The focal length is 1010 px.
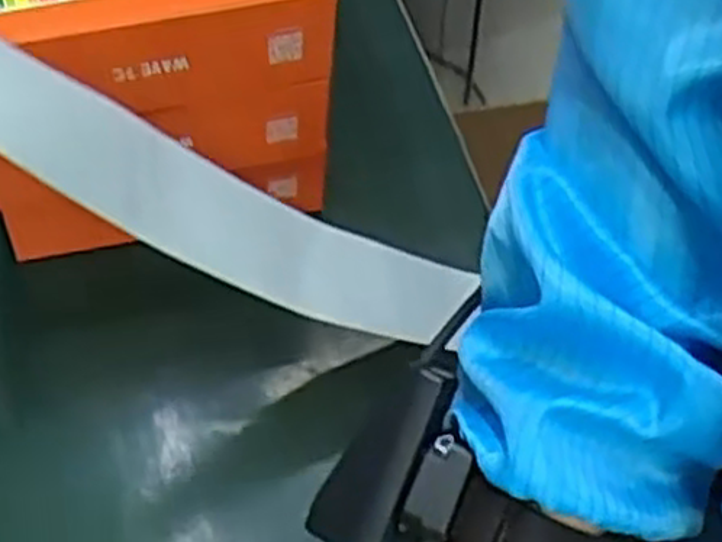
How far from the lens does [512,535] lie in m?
0.323

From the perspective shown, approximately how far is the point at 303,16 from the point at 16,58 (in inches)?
5.89

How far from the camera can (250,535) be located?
0.473 m

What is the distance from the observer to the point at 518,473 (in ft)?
1.035

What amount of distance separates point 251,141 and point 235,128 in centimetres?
1.4

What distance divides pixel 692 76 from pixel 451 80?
1.546 m

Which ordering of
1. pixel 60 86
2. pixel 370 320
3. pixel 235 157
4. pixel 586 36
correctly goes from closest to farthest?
pixel 586 36, pixel 60 86, pixel 370 320, pixel 235 157

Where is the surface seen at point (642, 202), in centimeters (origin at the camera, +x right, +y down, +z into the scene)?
(8.7, -2.1, 32.3)

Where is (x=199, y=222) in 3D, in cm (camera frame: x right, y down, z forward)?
(-6.9, -2.1, 43.0)

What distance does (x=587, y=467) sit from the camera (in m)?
0.322

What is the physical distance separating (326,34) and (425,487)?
0.813 feet

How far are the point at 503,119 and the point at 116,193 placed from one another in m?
0.820

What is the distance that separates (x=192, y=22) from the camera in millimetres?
460

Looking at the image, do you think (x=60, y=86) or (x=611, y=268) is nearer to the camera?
(x=611, y=268)

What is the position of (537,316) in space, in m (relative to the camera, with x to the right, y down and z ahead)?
(0.055, 0.014, 0.323)

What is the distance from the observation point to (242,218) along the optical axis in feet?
1.501

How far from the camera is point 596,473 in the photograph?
1.062 feet

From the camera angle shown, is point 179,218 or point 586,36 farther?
point 179,218

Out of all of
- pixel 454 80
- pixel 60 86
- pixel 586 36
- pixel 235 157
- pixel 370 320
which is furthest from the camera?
pixel 454 80

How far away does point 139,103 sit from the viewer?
49.3cm

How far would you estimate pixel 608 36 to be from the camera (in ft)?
0.997

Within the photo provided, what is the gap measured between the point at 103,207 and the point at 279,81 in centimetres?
15.3

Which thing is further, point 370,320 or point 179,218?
point 370,320
